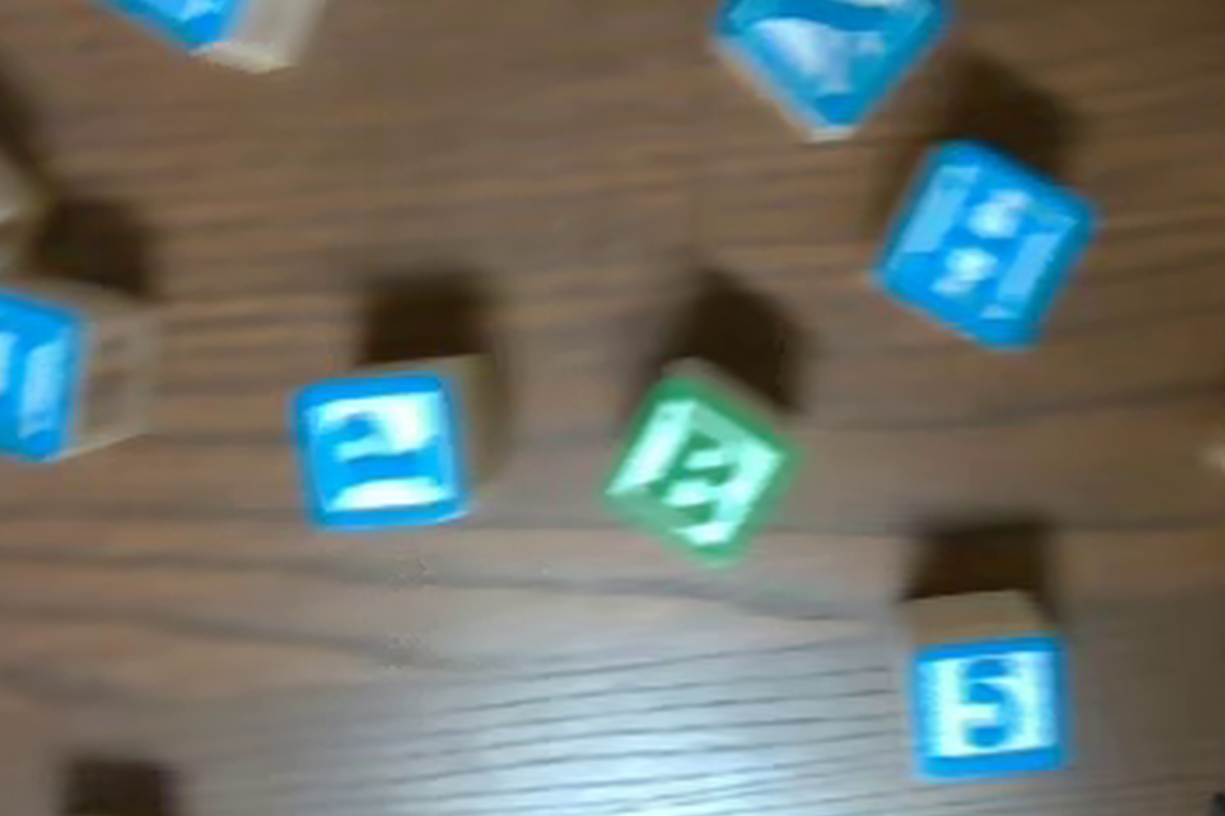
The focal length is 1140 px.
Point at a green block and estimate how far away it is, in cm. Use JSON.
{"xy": [708, 457], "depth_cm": 22.4}
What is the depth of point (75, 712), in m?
0.270
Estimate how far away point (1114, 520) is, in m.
0.258
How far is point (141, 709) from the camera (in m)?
0.270
